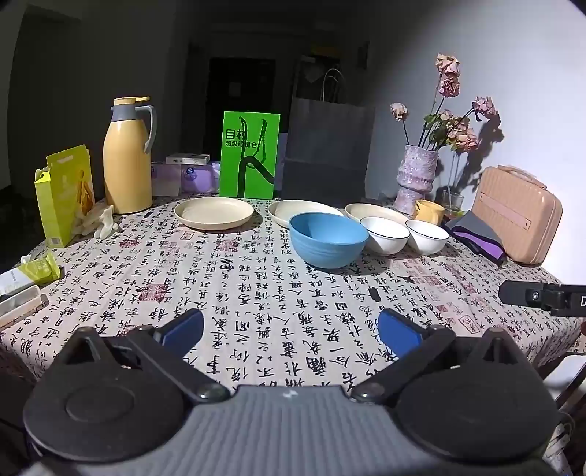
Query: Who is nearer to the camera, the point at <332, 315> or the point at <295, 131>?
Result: The point at <332, 315>
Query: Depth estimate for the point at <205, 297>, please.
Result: 40.2 centimeters
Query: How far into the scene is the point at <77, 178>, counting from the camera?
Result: 51.5 centimeters
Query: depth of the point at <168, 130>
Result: 302.8 centimeters
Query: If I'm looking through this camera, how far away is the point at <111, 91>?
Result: 225.2 centimeters
